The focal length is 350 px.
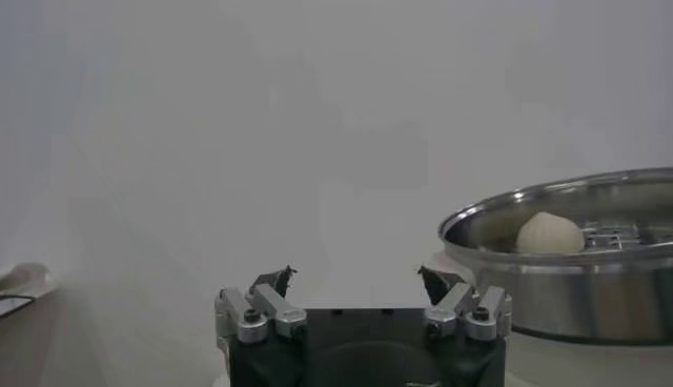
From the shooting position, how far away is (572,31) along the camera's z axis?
620 mm

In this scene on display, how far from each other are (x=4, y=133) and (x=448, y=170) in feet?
2.61

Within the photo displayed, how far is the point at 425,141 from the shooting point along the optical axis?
0.66 meters

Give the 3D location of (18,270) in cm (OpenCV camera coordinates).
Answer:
(-52.3, 12.4, 56.0)

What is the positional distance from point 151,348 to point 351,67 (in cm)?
65.9

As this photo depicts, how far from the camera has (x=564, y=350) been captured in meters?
0.29

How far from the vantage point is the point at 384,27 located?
0.63 meters

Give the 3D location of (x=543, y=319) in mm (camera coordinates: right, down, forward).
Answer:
(176, 106, 294)

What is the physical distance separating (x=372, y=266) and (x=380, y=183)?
0.541ft

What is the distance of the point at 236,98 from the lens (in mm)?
627

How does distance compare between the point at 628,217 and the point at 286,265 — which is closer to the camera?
the point at 628,217

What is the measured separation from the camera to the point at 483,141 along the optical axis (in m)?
0.66

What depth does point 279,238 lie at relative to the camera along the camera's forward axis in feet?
2.18

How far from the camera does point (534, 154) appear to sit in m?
0.66

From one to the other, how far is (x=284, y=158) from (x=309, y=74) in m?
0.16

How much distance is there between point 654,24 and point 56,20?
3.463 ft

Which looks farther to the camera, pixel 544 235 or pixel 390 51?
pixel 390 51

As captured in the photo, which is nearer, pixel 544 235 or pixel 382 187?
pixel 544 235

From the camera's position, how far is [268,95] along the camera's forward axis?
2.067 feet

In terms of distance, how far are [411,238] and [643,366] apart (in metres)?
0.43

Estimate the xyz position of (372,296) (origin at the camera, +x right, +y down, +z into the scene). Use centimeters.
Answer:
(6.9, 20.2, 69.2)
